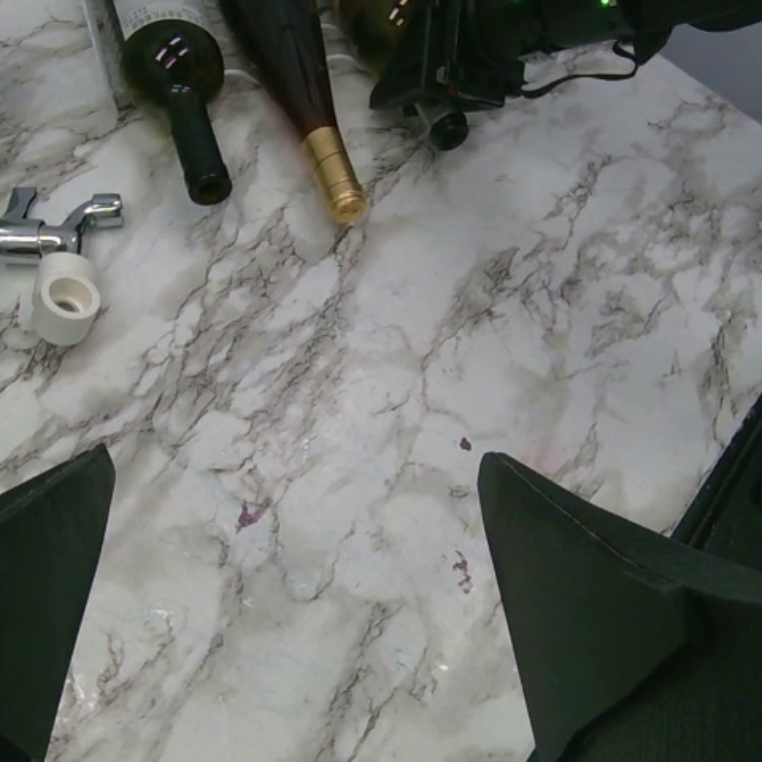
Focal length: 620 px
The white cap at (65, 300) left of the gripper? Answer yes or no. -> yes
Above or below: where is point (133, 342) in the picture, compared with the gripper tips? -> above
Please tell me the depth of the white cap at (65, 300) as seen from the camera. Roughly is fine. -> 37 centimetres
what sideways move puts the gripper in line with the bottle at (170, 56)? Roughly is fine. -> 10 centimetres left
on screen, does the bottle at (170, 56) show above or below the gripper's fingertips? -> above
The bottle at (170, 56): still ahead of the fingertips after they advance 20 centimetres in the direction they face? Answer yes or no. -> yes
